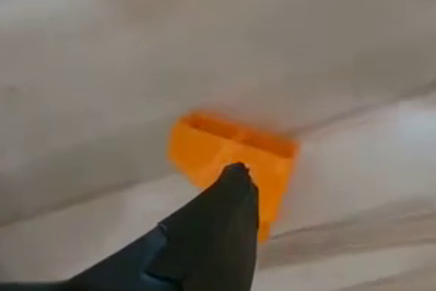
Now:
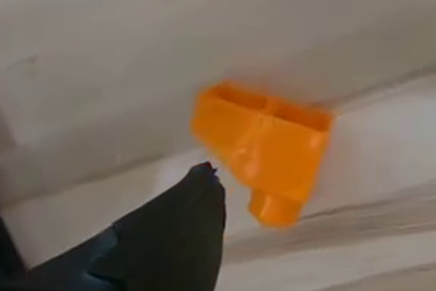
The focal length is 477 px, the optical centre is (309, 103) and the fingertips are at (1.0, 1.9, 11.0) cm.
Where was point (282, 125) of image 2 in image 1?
[252, 152]
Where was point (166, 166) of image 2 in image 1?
[138, 193]
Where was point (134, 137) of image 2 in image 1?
[109, 164]
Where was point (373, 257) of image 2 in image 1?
[333, 274]
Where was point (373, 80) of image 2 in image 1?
[331, 112]
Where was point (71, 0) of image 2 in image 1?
[51, 36]
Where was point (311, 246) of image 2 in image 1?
[277, 264]
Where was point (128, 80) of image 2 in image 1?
[104, 110]
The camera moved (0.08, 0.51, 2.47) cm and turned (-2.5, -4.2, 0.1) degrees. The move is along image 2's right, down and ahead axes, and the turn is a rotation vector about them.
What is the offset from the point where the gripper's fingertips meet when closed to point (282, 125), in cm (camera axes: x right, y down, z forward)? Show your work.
Match in image 1: (252, 152)
Lens distortion: small
Corrected for the turn = (252, 152) rotated by (2.5, 4.2, -0.1) degrees = (287, 131)
Disparity in y = 131 - 125 = 6 px, too small to triangulate
Depth ≈ 21.7 cm
Right of the camera = (x - centre x) * depth / focal length = (282 - 309) * 21.7 / 477 = -1.2 cm
Down from the camera = (y - centre y) * depth / focal length = (125 - 103) * 21.7 / 477 = 1.0 cm
From the fingertips = (right, down, depth) - fingertips = (-1.2, 1.0, 21.7) - (1.0, 1.9, 11.0) = (-2.2, -0.9, 10.7) cm
Between the fingers? no
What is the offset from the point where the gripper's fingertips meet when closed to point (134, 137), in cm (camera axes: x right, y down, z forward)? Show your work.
Match in image 1: (109, 164)
Lens distortion: small
Corrected for the turn = (109, 164) rotated by (2.5, 4.2, -0.1) degrees = (150, 142)
Disparity in x = 150 - 134 = 16 px
Pixels from centre = 150 - 309 = -159 px
Depth = (focal length * move right - pixels from centre * move ahead) / disparity = (477 * 0.08 - (-159) * 2.47) / 16 = (38.16 - (-392.73)) / 16 = 430.89 / 16 = 26.9 cm
Right of the camera = (x - centre x) * depth / focal length = (134 - 309) * 26.9 / 477 = -9.9 cm
Down from the camera = (y - centre y) * depth / focal length = (137 - 103) * 26.9 / 477 = 1.9 cm
From the fingertips = (right, down, depth) - fingertips = (-9.9, 1.9, 26.9) - (1.0, 1.9, 11.0) = (-10.9, 0.0, 15.9) cm
Between the fingers? no
